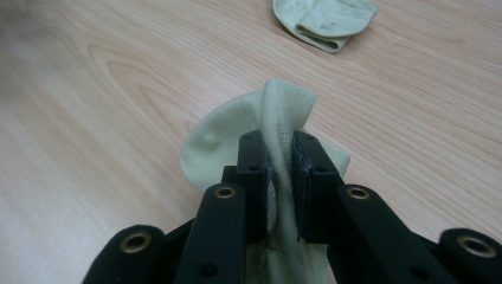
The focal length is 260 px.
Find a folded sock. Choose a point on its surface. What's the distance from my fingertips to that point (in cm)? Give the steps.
Where the fingertips would meet: at (270, 156), depth ≈ 11.2 cm
Folded sock: at (324, 18), depth ≈ 22.0 cm
Ahead = object depth − fingertip depth = 22.0 − 11.2 = 10.8 cm
Right of the fingertips ≈ 5.5 cm
Down from the fingertips ≈ -11.3 cm
Total distance = √(ahead² + right² + down²) = √(10.8² + 5.5² + (-11.3)²) = 16.6 cm
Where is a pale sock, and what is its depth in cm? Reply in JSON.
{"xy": [284, 118], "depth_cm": 10.7}
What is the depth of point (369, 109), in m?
0.184
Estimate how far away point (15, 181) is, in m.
0.144
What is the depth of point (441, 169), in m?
0.160
